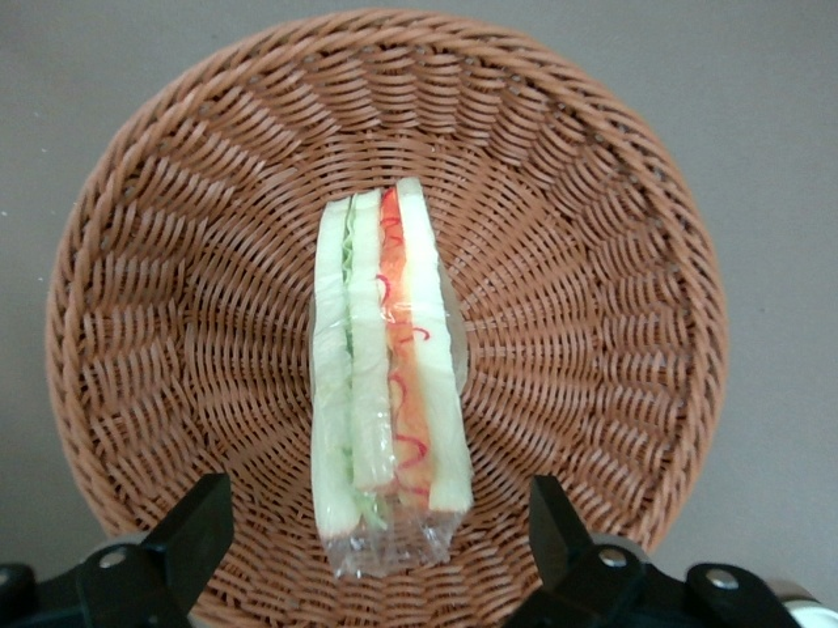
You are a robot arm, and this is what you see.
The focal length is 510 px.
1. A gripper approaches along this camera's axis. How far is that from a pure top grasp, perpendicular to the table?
7 deg.
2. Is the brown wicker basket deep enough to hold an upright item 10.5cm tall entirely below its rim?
No.
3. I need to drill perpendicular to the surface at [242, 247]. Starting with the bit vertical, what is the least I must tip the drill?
2 deg.
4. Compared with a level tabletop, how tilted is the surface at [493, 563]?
56 deg.
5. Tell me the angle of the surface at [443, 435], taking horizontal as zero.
43 deg.
